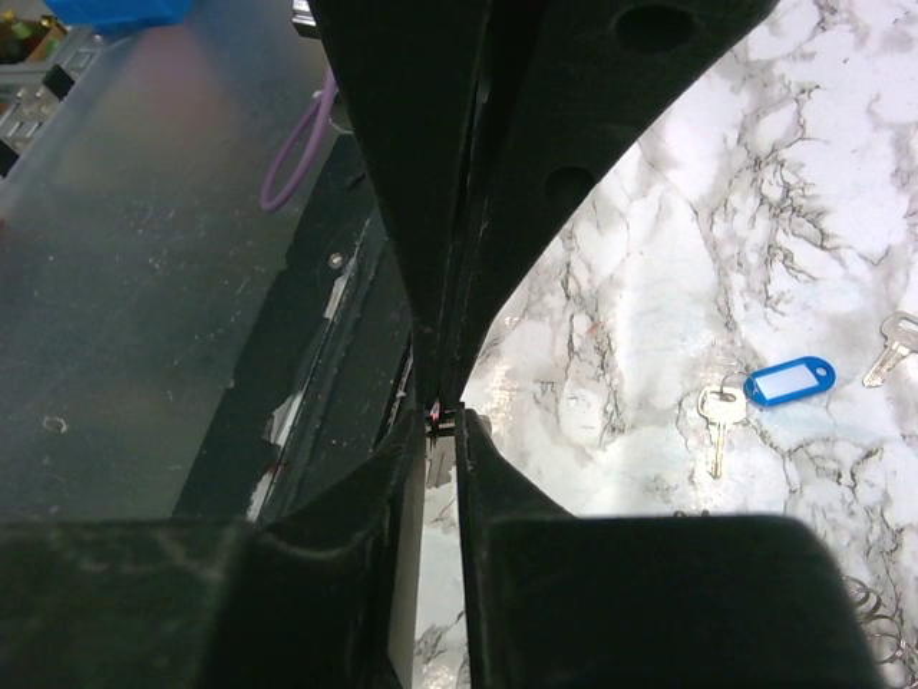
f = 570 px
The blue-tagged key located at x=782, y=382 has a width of 23 millimetres.
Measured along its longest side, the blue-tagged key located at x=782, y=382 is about 51 millimetres.
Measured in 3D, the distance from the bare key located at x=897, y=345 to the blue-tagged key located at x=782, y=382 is 67 millimetres.
